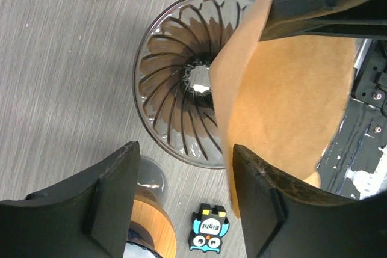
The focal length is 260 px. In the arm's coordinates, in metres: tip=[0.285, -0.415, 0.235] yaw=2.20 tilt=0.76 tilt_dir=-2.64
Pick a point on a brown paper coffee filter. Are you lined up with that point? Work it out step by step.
Brown paper coffee filter: pixel (290, 90)
Spot straight below the gripper: (181, 137)
Offset right in the image ≈ 0.059 m
Offset up in the image ≈ 0.033 m
Image right, in the arm's axes = (cos(yaw), sin(yaw)) = (cos(2.20), sin(2.20)) = (-0.589, 0.808)
Image up, in the arm's axes = (-sin(yaw), cos(yaw)) = (-0.808, -0.589)
Move = offset right × image right + offset up × image up = 0.059 × (-0.589, 0.808) + 0.033 × (-0.808, -0.589) = (-0.061, 0.028) m
Target = tip + move = (0.285, -0.415) + (-0.061, 0.028) = (0.224, -0.387) m
Length of the move = √((-0.061)² + 0.028²) = 0.067 m
Lined up (within 0.02 m)? 0.067 ≥ 0.02, so no
